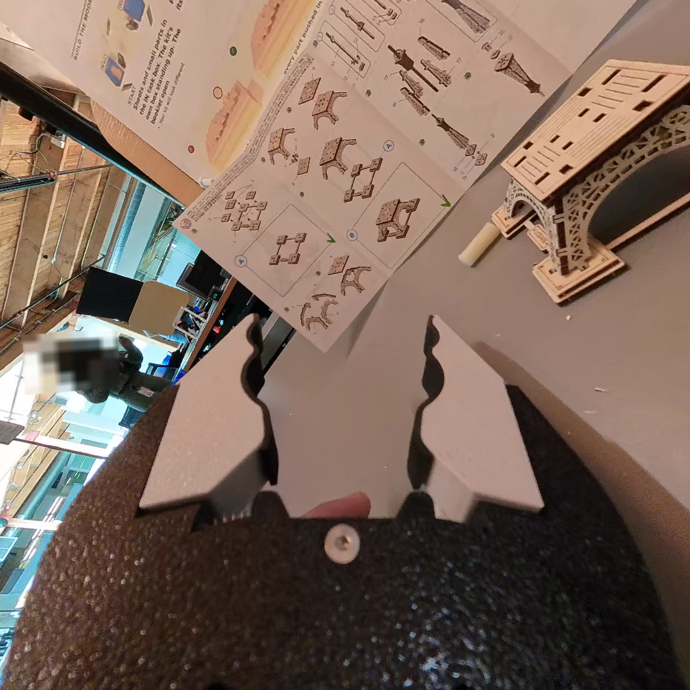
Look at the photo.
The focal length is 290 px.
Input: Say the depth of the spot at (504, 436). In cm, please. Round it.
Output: 7 centimetres
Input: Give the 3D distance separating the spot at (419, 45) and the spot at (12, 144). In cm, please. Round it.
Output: 581 centimetres
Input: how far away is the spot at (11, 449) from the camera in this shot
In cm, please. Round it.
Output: 437 centimetres
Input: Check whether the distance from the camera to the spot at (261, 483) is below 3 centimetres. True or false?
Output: false
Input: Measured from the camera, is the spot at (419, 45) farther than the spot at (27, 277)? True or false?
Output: false
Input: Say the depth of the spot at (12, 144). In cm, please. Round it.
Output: 357 centimetres
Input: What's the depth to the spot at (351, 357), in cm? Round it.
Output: 25 centimetres
